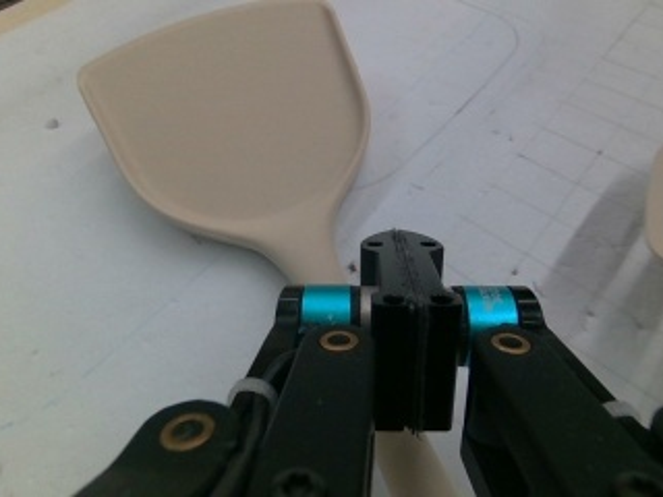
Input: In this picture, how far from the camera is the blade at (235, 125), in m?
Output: 0.161
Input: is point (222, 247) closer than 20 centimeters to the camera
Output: Yes
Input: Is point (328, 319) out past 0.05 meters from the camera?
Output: Yes
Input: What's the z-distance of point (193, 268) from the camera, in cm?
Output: 15.6
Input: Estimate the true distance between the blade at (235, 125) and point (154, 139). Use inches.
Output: 1.1
